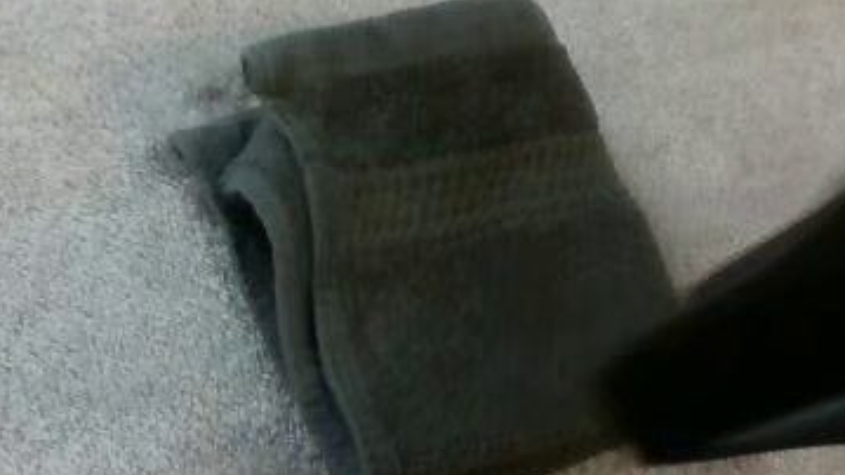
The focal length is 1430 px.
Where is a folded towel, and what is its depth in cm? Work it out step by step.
Location: (438, 278)
Edges: (335, 27), (548, 469)
Size in the image = √((548 - 335)² + (469 - 27)²) = 491 px
Actual size ≈ 13.3 cm
Depth = focal length × actual size / size in the image = 1430 × 13.3 / 491 = 38.7 cm
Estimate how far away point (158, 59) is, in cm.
36.7
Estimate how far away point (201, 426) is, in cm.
34.1
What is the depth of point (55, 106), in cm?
34.6
